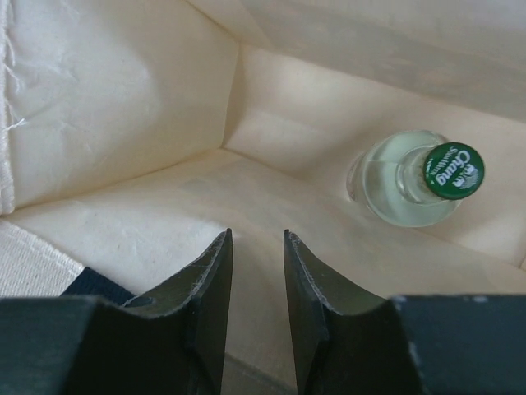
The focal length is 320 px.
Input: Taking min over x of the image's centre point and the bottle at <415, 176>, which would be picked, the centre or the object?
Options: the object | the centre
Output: the centre
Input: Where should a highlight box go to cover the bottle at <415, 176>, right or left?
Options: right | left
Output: right
